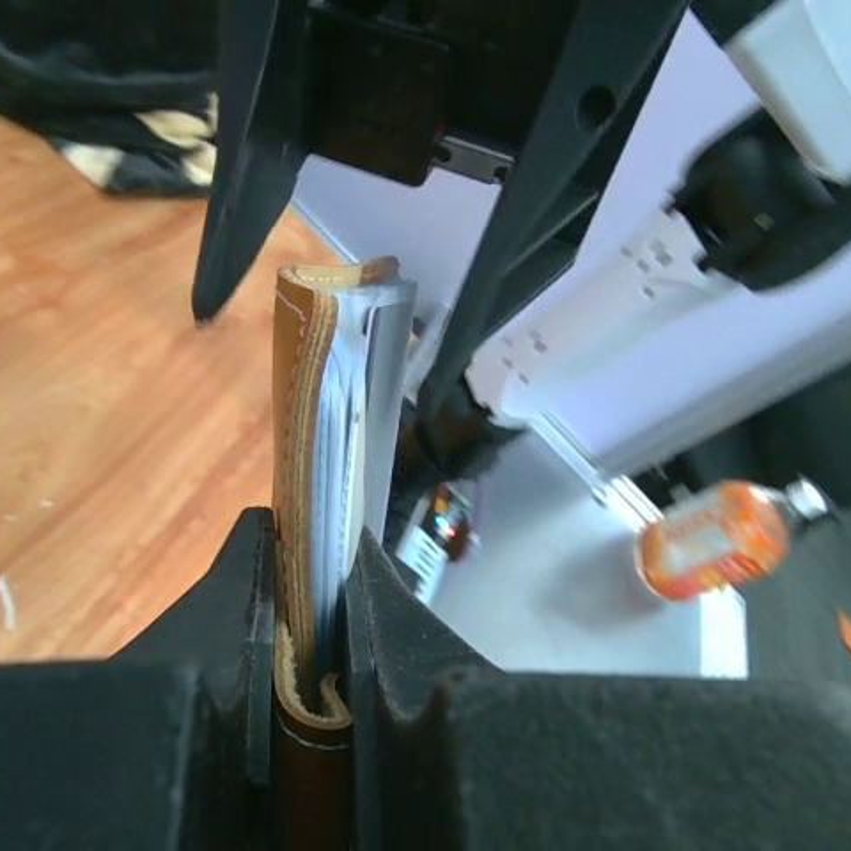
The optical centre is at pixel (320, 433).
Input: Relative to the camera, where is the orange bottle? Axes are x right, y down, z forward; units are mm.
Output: (439, 120, 842)
